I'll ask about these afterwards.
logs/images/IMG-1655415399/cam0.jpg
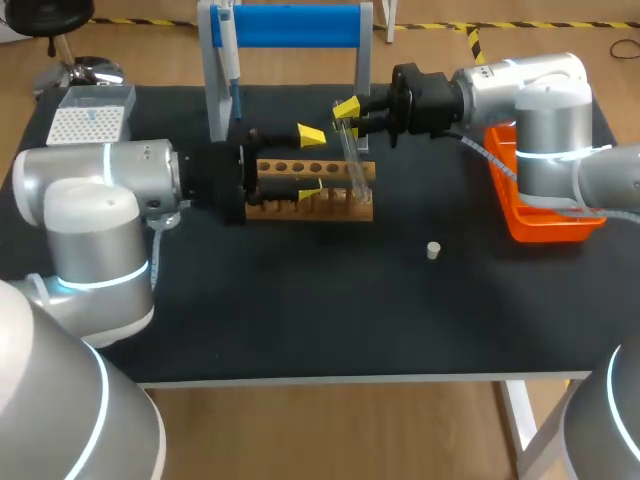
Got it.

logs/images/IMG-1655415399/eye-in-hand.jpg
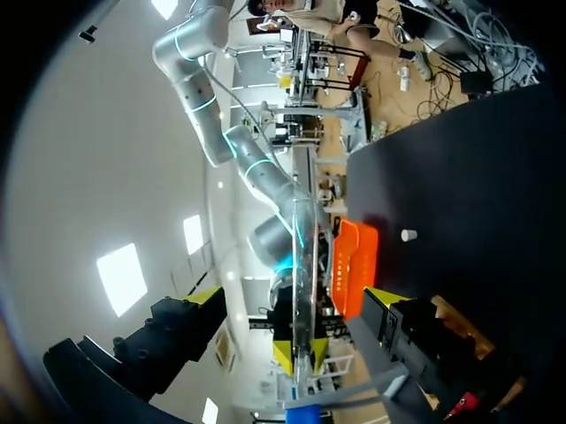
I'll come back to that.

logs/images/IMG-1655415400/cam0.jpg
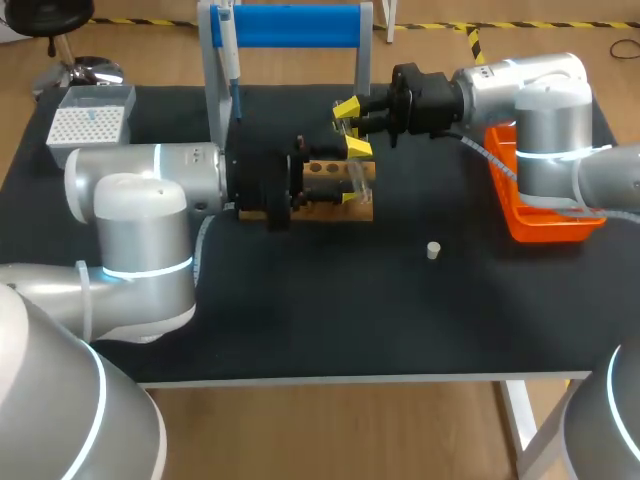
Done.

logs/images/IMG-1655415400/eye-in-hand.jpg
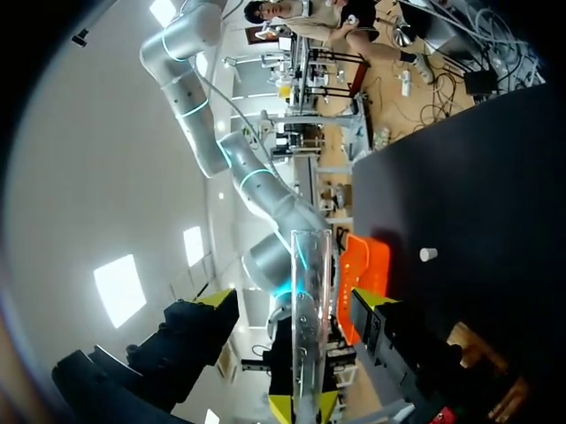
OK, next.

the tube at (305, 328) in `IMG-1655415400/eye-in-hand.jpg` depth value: 0.10 m
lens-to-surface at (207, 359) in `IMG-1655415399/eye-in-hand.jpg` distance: 2.56 m
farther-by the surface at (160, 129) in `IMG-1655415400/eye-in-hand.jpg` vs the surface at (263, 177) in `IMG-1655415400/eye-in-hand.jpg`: 1.42 m
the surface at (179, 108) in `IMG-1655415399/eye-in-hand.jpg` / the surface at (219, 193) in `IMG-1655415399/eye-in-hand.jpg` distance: 2.37 m
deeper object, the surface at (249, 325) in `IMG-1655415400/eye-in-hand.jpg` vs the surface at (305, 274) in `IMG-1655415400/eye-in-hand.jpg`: The surface at (249, 325) in `IMG-1655415400/eye-in-hand.jpg`
